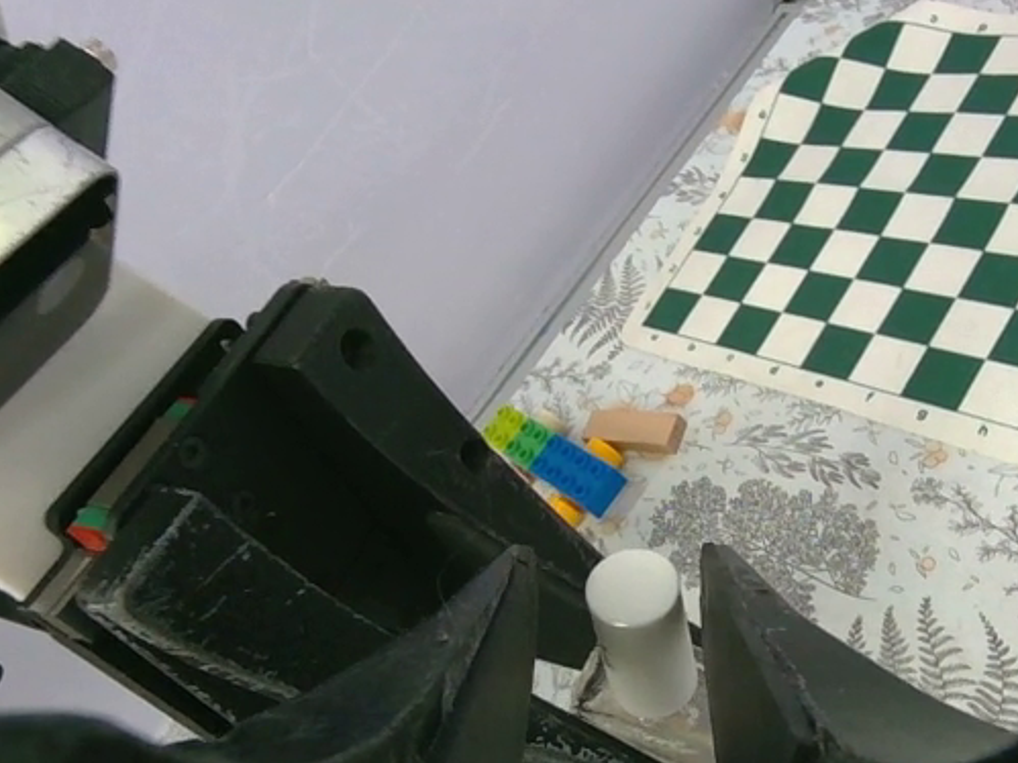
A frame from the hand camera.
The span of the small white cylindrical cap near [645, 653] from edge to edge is 0.6 in.
